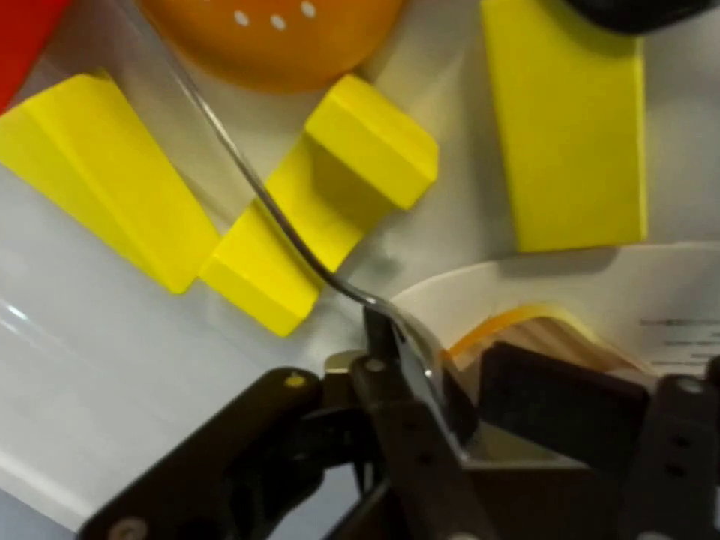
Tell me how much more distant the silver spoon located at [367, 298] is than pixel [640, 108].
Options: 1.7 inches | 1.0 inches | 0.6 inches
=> 1.7 inches
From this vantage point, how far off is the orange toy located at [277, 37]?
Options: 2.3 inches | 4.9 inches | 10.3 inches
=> 4.9 inches
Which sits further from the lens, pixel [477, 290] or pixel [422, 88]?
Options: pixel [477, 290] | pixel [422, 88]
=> pixel [477, 290]
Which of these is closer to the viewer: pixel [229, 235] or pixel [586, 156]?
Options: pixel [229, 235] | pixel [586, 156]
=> pixel [586, 156]
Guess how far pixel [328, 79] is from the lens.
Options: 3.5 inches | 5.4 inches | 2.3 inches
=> 5.4 inches
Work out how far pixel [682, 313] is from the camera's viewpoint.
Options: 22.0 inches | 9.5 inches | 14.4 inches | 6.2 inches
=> 6.2 inches
